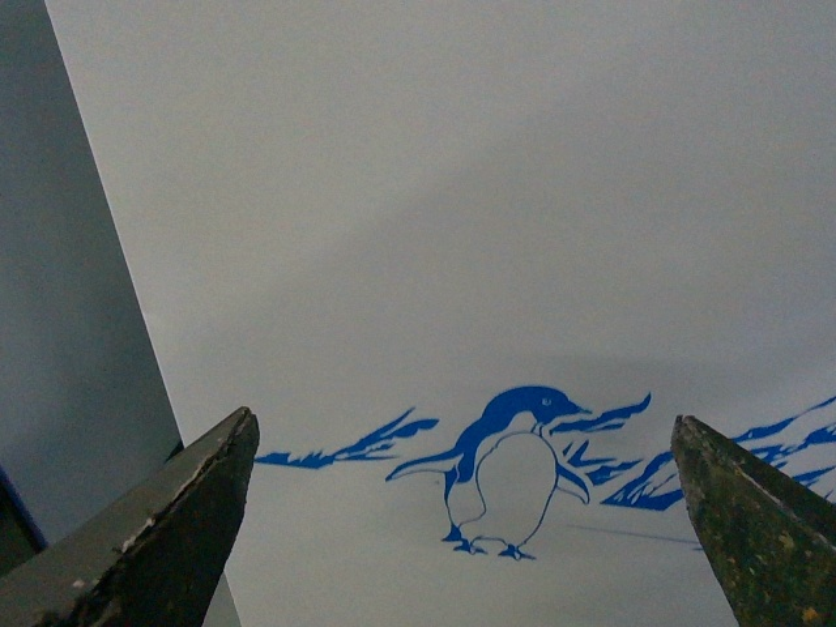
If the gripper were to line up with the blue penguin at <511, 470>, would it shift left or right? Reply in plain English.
Right, judging by the image.

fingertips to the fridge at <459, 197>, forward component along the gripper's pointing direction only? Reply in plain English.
Approx. 12.3 centimetres.

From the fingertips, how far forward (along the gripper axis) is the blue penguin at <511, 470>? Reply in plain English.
11.2 centimetres ahead.

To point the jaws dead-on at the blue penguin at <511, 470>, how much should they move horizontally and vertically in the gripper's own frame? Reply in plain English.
It's 3.9 centimetres to the right and 12.7 centimetres down.

